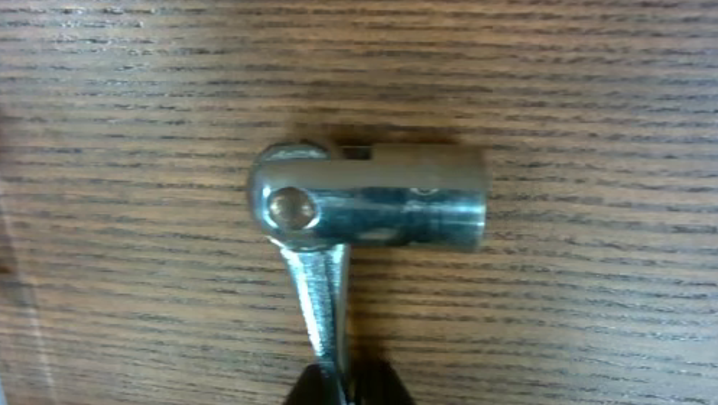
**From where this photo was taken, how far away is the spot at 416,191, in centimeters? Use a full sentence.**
Seen from the camera, the spot at 416,191 lies at a depth of 6.7 centimeters.

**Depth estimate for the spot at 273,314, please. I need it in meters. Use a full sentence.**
The depth of the spot at 273,314 is 0.092 meters.

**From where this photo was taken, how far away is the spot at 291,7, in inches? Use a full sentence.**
Measured from the camera, the spot at 291,7 is 2.9 inches away.

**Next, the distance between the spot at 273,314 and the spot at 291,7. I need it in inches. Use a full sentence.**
The 3D distance between the spot at 273,314 and the spot at 291,7 comes to 2.2 inches.

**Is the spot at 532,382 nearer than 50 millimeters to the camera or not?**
Nope.

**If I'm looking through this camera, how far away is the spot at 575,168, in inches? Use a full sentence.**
The spot at 575,168 appears at a camera distance of 3.0 inches.

